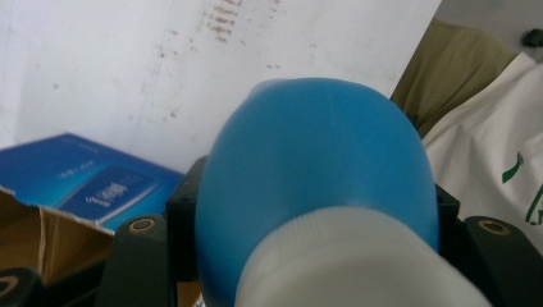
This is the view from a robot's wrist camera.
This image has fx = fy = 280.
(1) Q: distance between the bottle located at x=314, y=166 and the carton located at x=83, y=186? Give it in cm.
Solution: approx. 29.0cm
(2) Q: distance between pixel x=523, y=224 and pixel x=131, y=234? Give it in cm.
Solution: approx. 42.6cm
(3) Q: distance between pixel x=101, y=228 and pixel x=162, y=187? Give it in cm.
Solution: approx. 10.8cm
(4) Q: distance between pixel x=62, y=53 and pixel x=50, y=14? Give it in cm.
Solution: approx. 4.5cm
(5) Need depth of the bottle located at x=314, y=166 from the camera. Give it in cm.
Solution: approx. 7.5cm
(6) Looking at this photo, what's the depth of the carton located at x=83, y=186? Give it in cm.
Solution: approx. 28.1cm
